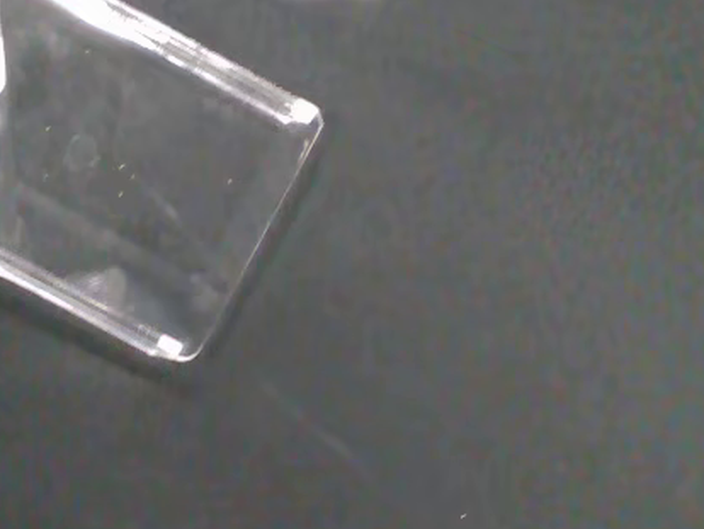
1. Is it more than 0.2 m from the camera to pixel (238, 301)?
yes
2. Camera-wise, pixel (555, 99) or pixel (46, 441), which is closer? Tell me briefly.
That's pixel (46, 441).
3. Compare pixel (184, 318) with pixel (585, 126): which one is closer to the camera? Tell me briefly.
Pixel (184, 318) is closest.
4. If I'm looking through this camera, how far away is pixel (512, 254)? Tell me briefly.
About 0.349 m.
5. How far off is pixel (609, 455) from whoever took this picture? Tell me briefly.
0.336 m, roughly.
